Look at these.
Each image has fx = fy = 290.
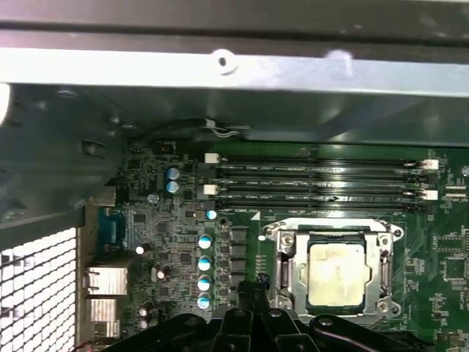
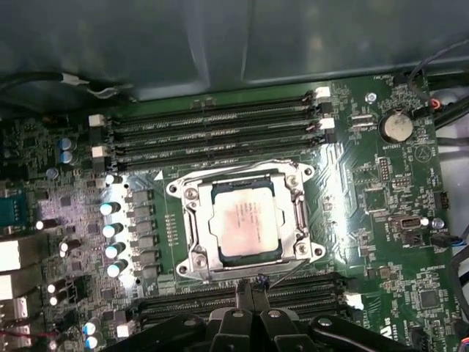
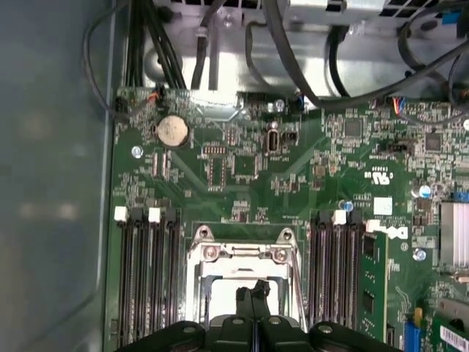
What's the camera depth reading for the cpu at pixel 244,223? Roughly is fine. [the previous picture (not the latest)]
8 inches.
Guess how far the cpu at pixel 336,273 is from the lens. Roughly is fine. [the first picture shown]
8 inches.
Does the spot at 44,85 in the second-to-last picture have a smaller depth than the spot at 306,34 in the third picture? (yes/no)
Yes.
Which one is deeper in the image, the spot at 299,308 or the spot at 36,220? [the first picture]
The spot at 299,308.
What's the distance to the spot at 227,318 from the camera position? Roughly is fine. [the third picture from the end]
4 inches.
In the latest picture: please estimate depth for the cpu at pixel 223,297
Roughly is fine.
7 inches.
